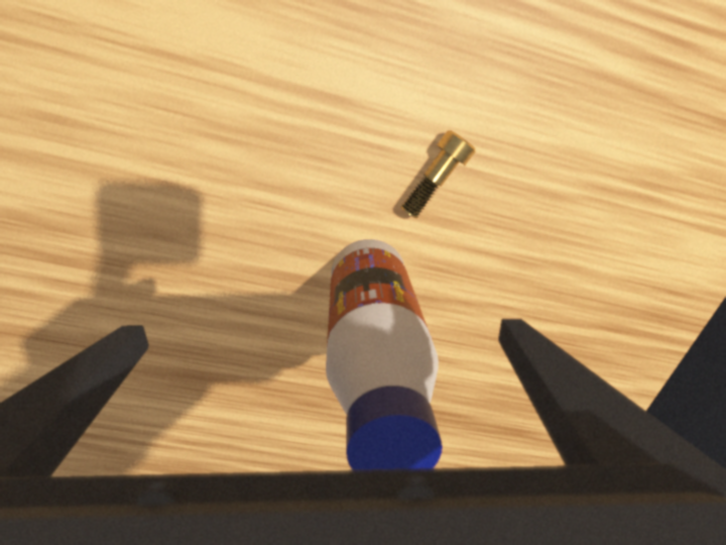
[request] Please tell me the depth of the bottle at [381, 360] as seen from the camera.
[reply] About 13.7 centimetres.
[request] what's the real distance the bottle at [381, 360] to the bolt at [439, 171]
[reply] 11.2 centimetres
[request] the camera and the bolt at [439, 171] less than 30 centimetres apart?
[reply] Yep
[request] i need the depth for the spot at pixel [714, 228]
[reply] Somewhere near 24.2 centimetres.
